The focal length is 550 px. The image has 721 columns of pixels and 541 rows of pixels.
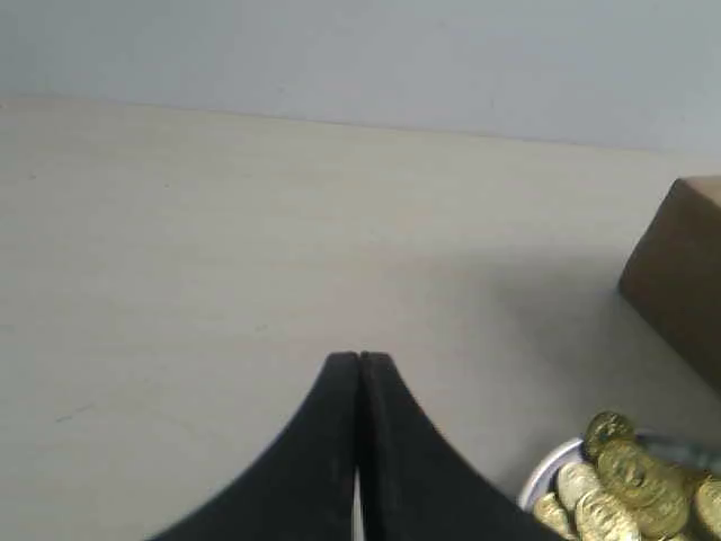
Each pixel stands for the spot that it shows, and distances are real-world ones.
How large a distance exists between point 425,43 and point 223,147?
24.7 centimetres

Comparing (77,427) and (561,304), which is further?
(561,304)

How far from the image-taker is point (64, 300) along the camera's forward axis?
0.37m

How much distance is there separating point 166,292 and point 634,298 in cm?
35.6

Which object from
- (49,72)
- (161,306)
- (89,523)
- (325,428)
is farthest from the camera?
(49,72)

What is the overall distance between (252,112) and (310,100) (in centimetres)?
6.8

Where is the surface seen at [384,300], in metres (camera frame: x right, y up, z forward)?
(0.020, -0.041, 0.412)

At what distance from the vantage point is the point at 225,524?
6.0 centimetres

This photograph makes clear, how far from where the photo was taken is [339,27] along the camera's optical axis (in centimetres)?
59.5

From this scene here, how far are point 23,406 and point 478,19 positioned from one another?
1.781ft

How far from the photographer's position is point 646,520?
28.8cm

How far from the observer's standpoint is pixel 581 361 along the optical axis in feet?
1.27

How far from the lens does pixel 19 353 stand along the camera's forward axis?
330 millimetres

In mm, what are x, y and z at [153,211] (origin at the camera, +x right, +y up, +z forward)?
(-172, 29, 468)

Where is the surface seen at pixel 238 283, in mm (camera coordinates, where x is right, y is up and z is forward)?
(-88, -28, 406)

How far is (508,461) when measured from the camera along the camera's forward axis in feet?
1.03

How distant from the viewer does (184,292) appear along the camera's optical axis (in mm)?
391

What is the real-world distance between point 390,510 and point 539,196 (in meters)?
0.55

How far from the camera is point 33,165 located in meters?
0.50

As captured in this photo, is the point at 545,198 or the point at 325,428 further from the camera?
the point at 545,198

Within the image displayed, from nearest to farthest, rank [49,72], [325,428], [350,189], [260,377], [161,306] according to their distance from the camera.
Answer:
1. [325,428]
2. [260,377]
3. [161,306]
4. [350,189]
5. [49,72]

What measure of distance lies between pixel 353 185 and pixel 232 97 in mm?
196

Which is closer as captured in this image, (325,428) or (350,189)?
(325,428)
